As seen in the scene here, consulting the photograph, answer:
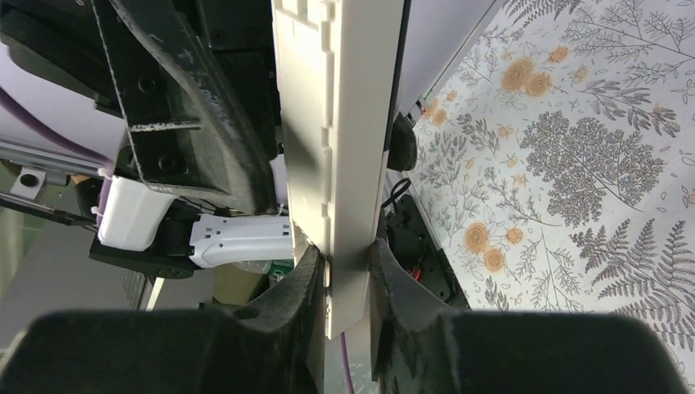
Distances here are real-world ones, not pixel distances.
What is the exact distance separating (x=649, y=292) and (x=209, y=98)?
1.193 ft

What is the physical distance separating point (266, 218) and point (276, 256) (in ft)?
0.17

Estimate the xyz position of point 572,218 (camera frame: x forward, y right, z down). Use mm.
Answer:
(361, 227, 18)

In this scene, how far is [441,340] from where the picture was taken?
1.37 inches

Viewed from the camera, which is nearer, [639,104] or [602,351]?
[602,351]

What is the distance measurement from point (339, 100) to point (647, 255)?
13.51 inches

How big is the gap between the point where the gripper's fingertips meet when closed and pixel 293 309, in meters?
0.07

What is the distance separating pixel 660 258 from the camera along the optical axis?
0.29 metres

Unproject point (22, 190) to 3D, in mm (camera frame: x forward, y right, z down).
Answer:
(622, -582, -19)

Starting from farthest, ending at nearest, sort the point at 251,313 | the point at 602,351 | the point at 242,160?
the point at 242,160, the point at 251,313, the point at 602,351

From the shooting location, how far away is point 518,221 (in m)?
0.41

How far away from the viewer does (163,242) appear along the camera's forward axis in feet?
1.48

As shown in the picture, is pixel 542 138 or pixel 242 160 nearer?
pixel 242 160

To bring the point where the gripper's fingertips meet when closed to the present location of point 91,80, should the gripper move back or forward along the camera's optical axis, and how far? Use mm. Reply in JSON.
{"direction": "forward", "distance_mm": 59}

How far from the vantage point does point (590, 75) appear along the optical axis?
37.8 centimetres

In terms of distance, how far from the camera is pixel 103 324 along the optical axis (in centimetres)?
3.3

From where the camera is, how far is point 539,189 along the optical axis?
399 millimetres

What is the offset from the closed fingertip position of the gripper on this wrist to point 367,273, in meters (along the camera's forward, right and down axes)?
(-0.015, 0.007, 0.009)

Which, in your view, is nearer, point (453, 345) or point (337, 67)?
point (453, 345)

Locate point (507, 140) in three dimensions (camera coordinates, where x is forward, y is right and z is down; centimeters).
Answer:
(45.3, 20.1, -7.7)

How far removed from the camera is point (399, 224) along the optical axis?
0.59m

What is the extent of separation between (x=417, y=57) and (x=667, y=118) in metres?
0.42

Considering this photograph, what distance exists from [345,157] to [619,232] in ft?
1.11

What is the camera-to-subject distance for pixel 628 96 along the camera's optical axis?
34.2 centimetres

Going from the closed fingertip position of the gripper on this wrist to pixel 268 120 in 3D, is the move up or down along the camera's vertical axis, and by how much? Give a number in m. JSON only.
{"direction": "up", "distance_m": 0.056}

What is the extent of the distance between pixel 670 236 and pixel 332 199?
33.0 centimetres

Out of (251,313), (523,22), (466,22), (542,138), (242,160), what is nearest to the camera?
(251,313)
